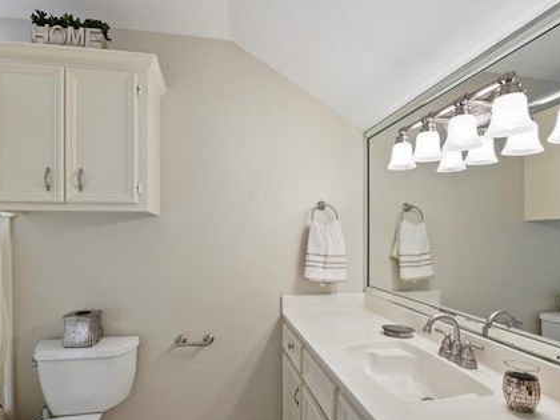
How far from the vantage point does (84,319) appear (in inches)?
61.2

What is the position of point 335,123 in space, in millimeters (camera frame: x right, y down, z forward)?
(339, -525, 1989)

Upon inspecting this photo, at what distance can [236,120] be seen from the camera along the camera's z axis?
188 cm

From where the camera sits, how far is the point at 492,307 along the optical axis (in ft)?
3.93

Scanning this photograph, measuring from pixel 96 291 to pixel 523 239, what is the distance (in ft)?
6.48

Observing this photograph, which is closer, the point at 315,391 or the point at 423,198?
the point at 315,391

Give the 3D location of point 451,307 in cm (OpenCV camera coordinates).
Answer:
(78, 45, 142)

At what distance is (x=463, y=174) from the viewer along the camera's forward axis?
1406 millimetres

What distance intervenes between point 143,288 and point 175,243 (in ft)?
1.00

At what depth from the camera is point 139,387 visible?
1710 millimetres

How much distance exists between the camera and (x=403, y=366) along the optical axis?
1256 mm

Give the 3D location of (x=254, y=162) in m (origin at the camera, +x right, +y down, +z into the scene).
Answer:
(-0.15, -0.27, 1.88)

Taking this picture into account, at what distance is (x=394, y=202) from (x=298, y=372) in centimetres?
106

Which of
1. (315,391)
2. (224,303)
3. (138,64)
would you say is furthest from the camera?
(224,303)

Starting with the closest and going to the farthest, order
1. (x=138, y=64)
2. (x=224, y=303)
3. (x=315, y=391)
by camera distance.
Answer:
(x=315, y=391) < (x=138, y=64) < (x=224, y=303)

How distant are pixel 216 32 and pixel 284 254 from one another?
132 centimetres

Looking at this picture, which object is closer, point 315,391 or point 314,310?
point 315,391

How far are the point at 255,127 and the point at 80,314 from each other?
1.38 metres

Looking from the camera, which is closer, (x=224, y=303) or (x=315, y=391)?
(x=315, y=391)

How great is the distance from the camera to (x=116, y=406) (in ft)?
5.45

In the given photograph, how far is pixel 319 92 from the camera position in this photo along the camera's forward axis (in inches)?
75.1

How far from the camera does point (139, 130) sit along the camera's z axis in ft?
4.95

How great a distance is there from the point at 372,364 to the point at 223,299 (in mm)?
912
